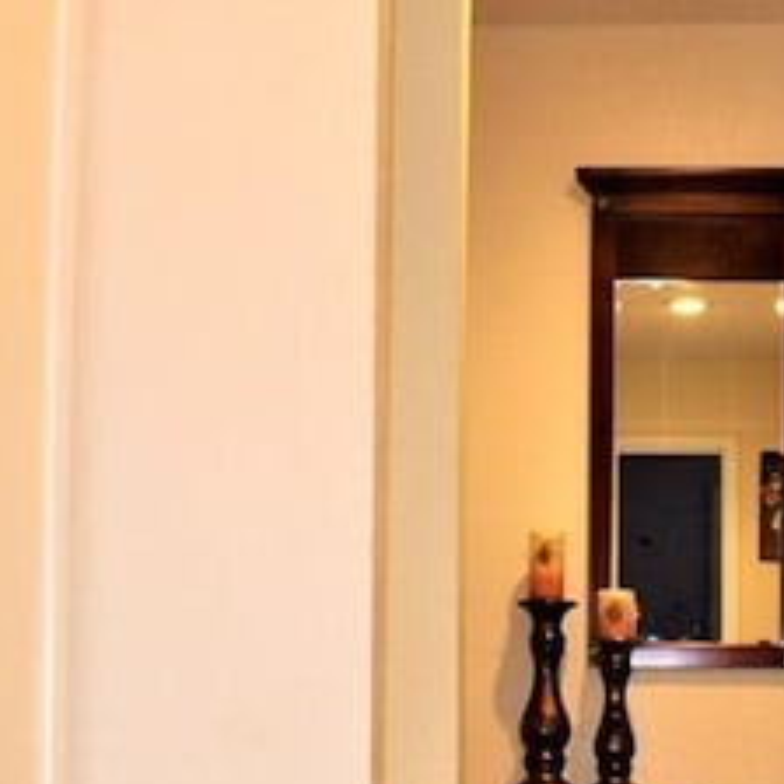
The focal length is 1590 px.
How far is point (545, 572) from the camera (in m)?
3.533
